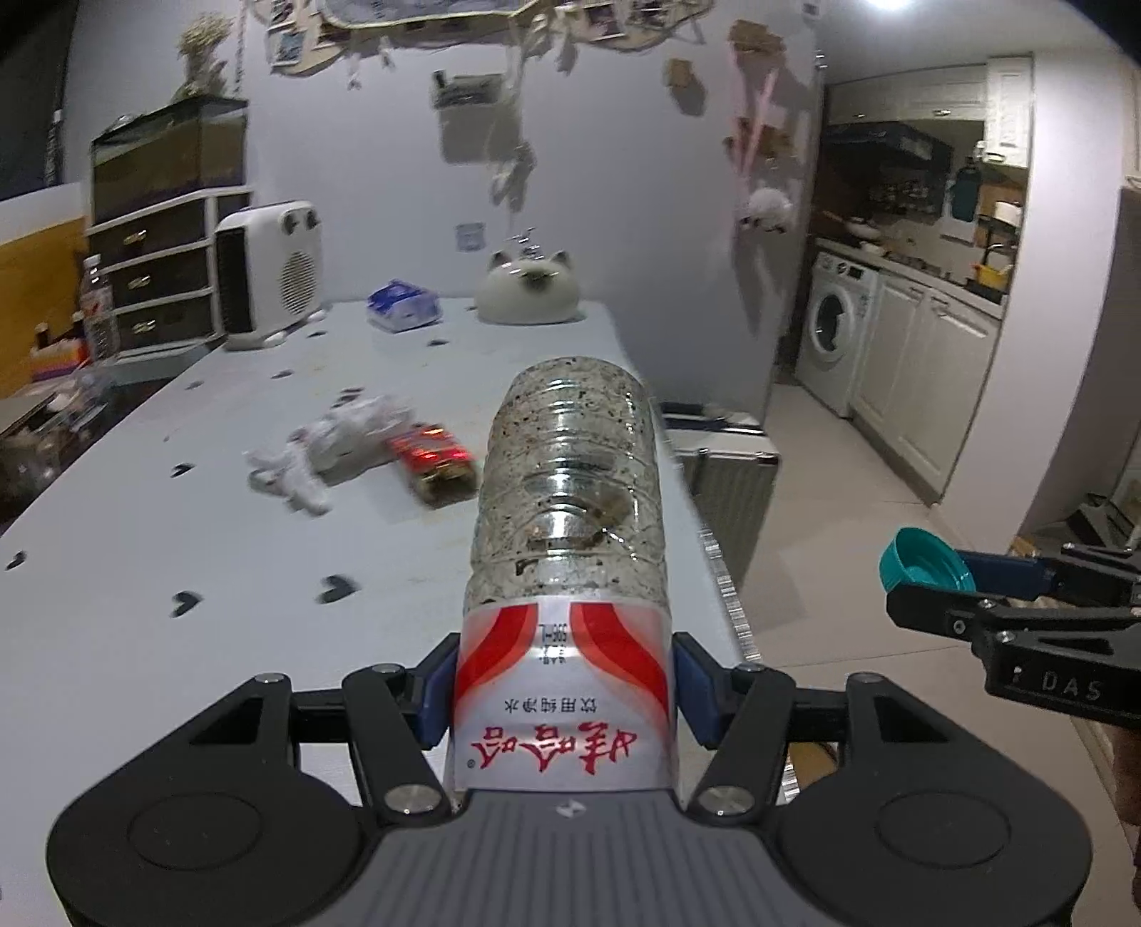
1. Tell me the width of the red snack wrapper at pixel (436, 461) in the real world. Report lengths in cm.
5.5cm.
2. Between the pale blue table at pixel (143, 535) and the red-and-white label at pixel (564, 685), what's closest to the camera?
The red-and-white label.
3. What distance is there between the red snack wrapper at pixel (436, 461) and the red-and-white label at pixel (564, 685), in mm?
330mm.
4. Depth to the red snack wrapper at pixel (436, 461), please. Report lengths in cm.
41.0cm.
